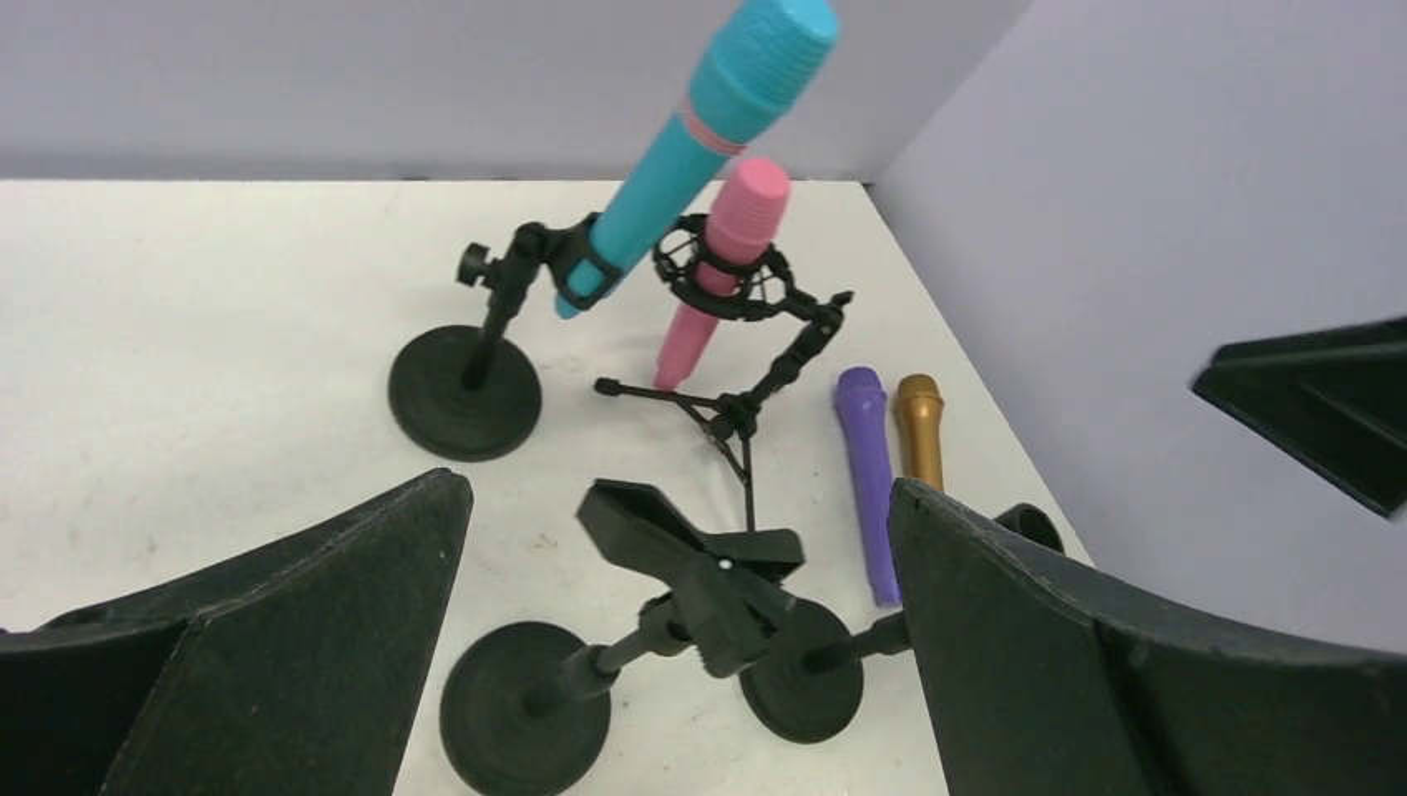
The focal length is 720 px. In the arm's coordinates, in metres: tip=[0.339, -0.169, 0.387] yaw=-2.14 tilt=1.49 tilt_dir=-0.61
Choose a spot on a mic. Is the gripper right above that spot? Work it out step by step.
Mic: at (769, 48)
Going straight down, the gripper lands at: (408, 744)
Error right in the picture ≈ 0.037 m
Error up in the picture ≈ 0.208 m
Picture right, in the arm's axes = (cos(yaw), sin(yaw)) = (cos(-2.14), sin(-2.14)) = (-0.539, -0.842)
Picture up, in the arm's axes = (-sin(yaw), cos(yaw)) = (0.842, -0.539)
Move = error right * picture right + error up * picture up = 0.037 * (-0.539, -0.842) + 0.208 * (0.842, -0.539) = (0.155, -0.143) m
Target = tip + move = (0.339, -0.169) + (0.155, -0.143) = (0.494, -0.312) m
Length of the move = sqrt(0.155^2 + (-0.143)^2) = 0.211 m
Lined up (within 0.02 m)? 0.211 >= 0.02, so no
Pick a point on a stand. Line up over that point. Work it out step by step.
Stand: at (467, 390)
Going straight down, the gripper lands at: (408, 744)
Error right in the picture ≈ -0.015 m (measured parallel to the ground, though from here the point appears right of the landing spot)
Error up in the picture ≈ 0.241 m
Picture right, in the arm's axes = (cos(yaw), sin(yaw)) = (cos(-2.14), sin(-2.14)) = (-0.539, -0.842)
Picture up, in the arm's axes = (-sin(yaw), cos(yaw)) = (0.842, -0.539)
Move = error right * picture right + error up * picture up = -0.015 * (-0.539, -0.842) + 0.241 * (0.842, -0.539) = (0.211, -0.117) m
Target = tip + move = (0.339, -0.169) + (0.211, -0.117) = (0.550, -0.286) m
Length of the move = sqrt(0.211^2 + (-0.117)^2) = 0.241 m
Lined up before the move (within 0.02 m)? 0.241 >= 0.02, so no
